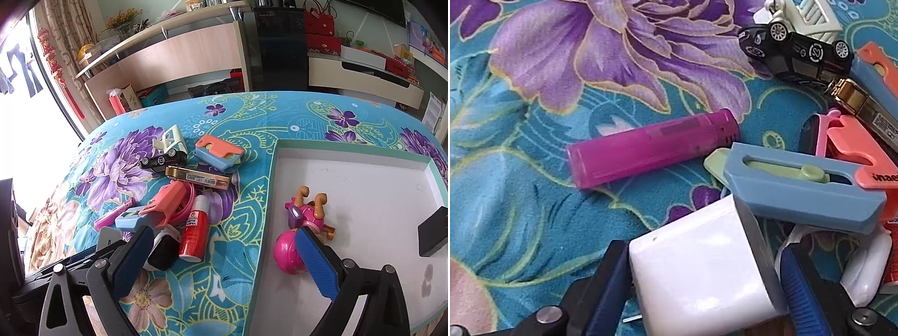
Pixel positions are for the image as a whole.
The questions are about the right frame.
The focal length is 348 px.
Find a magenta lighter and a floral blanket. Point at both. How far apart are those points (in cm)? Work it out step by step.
Magenta lighter: at (655, 146), depth ≈ 15.1 cm
Floral blanket: at (471, 98), depth ≈ 14.1 cm
Gap across the image ≈ 9.6 cm
Depth gap = 15.1 - 14.1 = 1.0 cm
Straight-line distance = √(gap across the image² + depth gap²) = √(9.6² + 1.0²) = 9.7 cm
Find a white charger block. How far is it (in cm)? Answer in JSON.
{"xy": [703, 282], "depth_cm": 9.7}
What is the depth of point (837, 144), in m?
0.16
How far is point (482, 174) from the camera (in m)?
0.13
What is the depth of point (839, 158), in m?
0.16
